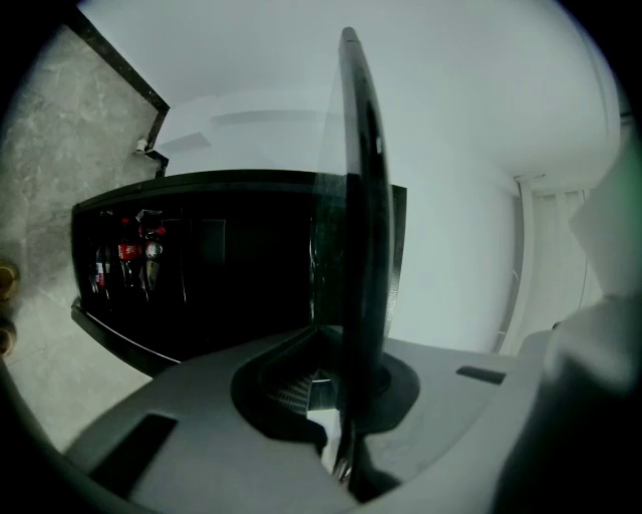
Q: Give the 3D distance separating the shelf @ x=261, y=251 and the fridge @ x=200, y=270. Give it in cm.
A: 25.3
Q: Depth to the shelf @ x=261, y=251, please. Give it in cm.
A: 48.9
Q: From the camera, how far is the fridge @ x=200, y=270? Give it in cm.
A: 46.8
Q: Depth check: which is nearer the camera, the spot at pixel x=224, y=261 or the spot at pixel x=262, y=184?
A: spot at pixel x=262, y=184
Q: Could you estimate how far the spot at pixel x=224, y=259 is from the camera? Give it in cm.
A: 47.6
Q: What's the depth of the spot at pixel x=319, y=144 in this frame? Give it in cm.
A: 55.9
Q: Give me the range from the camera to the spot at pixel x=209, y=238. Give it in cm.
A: 46.0
